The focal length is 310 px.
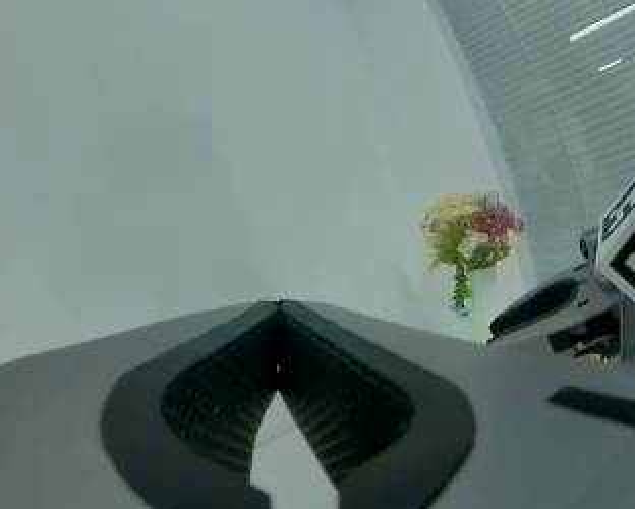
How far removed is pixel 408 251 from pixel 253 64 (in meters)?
0.640

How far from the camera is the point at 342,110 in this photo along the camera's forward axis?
735mm

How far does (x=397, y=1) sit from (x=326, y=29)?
0.824 feet

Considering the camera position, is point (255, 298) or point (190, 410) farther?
point (255, 298)

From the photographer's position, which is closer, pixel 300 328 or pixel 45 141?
pixel 300 328

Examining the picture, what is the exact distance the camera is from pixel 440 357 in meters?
0.083

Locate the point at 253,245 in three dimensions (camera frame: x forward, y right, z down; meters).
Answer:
(0.509, -0.105, -0.013)

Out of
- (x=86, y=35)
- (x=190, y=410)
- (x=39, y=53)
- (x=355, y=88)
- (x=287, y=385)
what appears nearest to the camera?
(x=190, y=410)

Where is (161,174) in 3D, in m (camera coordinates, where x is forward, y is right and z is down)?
(0.396, -0.224, -0.107)

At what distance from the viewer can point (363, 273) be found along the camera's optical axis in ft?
2.351

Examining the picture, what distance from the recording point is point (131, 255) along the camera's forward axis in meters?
0.365

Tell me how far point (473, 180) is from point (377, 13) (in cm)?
59.8

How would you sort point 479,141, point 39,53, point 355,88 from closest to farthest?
1. point 39,53
2. point 479,141
3. point 355,88

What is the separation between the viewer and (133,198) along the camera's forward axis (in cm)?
36.7

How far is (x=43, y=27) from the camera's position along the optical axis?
0.811 ft

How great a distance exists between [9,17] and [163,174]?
33.3 cm

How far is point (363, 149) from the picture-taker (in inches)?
30.61

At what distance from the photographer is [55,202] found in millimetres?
294

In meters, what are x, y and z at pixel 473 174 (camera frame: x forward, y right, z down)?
(0.732, 0.398, -0.184)

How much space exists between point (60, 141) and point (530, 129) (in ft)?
3.059

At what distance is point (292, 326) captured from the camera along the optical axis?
0.350 ft

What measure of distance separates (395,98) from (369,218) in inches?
14.94

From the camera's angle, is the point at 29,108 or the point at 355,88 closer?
the point at 29,108
